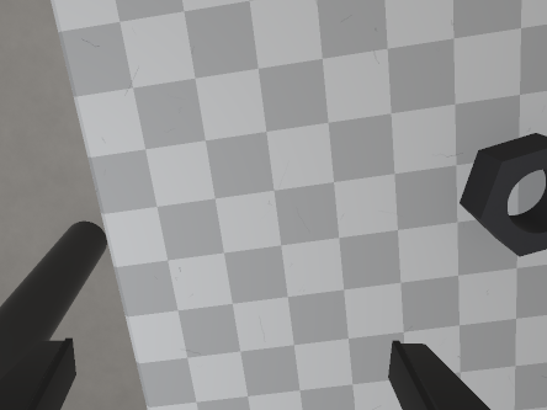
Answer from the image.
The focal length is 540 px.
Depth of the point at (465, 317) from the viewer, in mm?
240 millimetres
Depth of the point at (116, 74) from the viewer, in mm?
200 millimetres
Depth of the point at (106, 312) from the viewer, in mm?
1174 millimetres
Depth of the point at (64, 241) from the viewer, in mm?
994 millimetres
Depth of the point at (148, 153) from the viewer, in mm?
209 millimetres
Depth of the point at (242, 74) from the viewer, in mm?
203 millimetres
